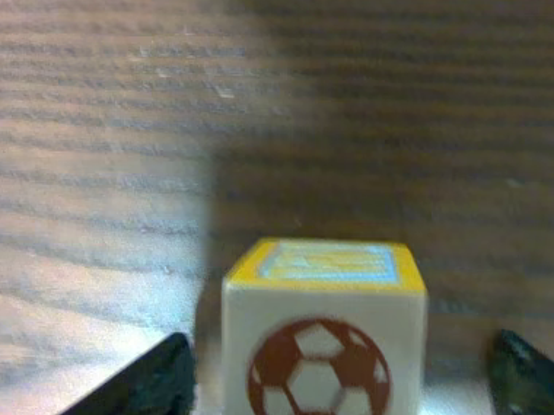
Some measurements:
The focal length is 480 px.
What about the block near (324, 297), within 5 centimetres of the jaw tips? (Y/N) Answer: Y
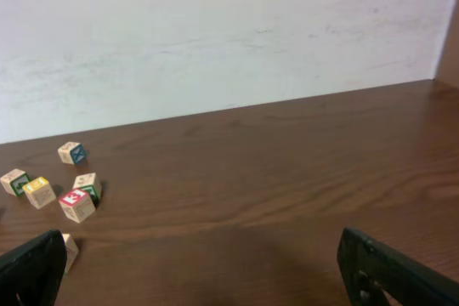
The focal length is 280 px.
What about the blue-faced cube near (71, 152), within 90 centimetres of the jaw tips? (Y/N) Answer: Y
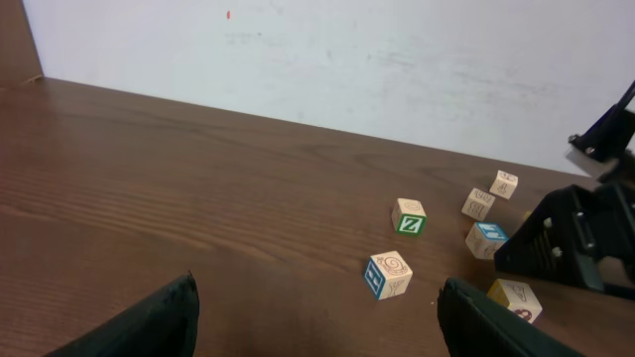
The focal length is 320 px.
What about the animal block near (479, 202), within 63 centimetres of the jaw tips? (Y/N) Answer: Y
